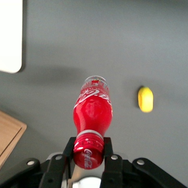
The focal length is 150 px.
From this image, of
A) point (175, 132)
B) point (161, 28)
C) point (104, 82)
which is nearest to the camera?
point (104, 82)

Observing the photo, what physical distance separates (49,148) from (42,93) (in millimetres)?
253

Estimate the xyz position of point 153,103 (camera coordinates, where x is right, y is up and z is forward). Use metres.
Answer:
(0.210, -0.035, 0.525)

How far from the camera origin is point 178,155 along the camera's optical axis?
631 mm

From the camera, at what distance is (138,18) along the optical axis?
409 millimetres

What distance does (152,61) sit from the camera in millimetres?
460

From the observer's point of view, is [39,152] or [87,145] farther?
[39,152]

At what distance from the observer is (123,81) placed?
491 mm

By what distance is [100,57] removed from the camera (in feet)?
1.51

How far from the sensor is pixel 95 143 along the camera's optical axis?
12.7 cm

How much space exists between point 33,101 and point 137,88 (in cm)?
36.0

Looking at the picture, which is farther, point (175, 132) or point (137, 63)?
point (175, 132)

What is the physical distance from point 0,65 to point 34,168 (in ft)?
1.54

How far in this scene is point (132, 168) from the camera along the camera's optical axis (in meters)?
0.10

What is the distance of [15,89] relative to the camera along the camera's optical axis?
51.3 centimetres

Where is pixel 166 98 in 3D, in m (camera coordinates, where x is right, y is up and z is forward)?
(0.249, -0.014, 0.513)

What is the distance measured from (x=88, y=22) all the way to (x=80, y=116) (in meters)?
0.33

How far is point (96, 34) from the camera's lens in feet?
1.41

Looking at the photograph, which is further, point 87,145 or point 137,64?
point 137,64

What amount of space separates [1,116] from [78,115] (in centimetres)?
48.3

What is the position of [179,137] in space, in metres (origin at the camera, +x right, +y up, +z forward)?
(0.340, -0.174, 0.589)

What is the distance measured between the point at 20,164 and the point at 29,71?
0.43 meters

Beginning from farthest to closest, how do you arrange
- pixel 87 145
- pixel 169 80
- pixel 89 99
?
pixel 169 80, pixel 89 99, pixel 87 145
